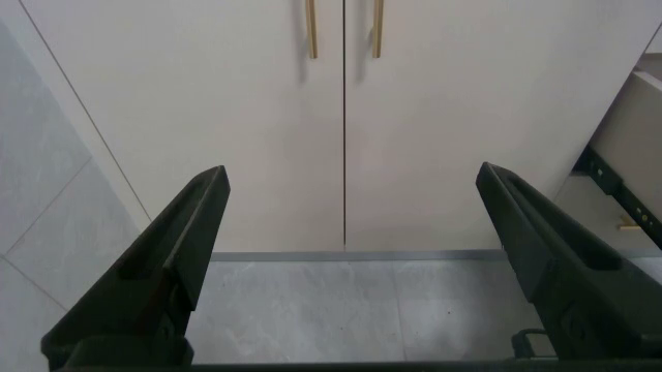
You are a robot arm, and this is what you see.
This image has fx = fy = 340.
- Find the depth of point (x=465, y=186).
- 22.7 in
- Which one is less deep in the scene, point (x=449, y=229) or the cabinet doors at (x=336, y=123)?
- the cabinet doors at (x=336, y=123)
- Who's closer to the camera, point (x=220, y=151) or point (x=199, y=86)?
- point (x=199, y=86)
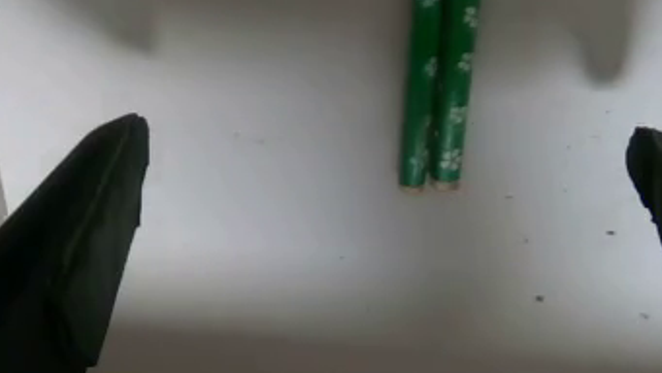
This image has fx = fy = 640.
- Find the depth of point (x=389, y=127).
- 5.8 in
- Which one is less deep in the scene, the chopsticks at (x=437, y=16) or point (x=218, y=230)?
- the chopsticks at (x=437, y=16)
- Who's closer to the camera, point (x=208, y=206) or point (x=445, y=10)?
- point (x=445, y=10)
